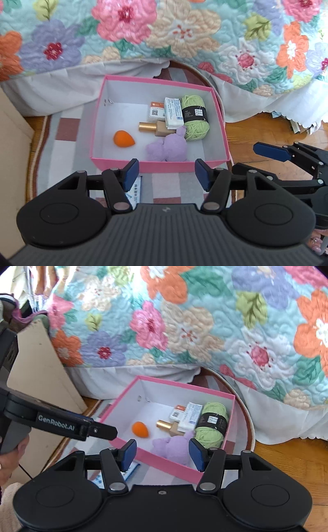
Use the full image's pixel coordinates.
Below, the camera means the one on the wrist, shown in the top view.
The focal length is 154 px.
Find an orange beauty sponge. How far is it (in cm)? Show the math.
Location: (123, 139)
Opposite edges: (115, 132), (130, 147)
Size in pixels = sqrt((130 - 115)**2 + (147 - 132)**2) = 21 px
Real size ~ 5.0 cm
Distance from the camera = focal length * real size / size in pixels = 154 * 5.0 / 21 = 36.7 cm
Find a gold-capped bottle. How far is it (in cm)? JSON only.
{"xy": [155, 128], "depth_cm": 39.4}
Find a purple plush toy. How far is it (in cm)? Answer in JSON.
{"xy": [167, 148], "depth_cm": 35.9}
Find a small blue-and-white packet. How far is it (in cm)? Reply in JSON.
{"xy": [136, 190], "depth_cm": 31.8}
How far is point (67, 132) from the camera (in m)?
0.35
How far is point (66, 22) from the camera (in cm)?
21.9
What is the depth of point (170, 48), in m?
0.33
